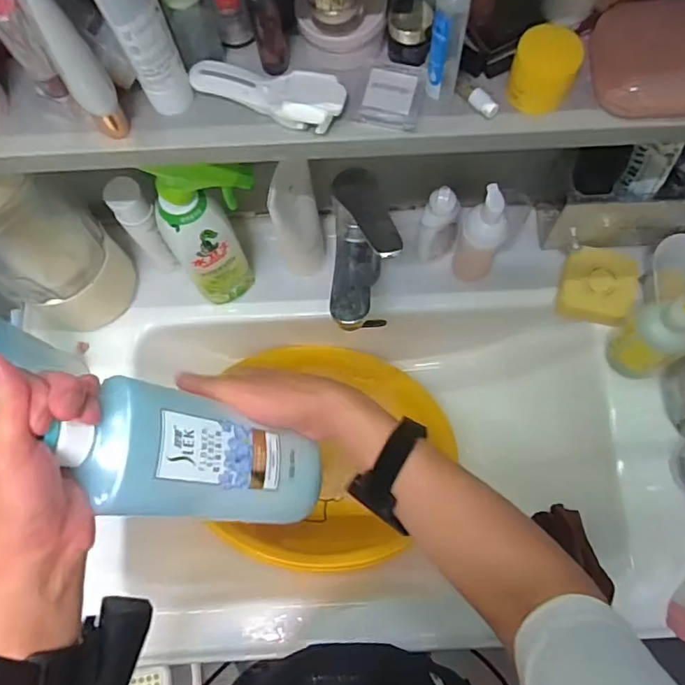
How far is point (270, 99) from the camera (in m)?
0.342
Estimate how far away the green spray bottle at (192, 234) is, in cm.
55.0
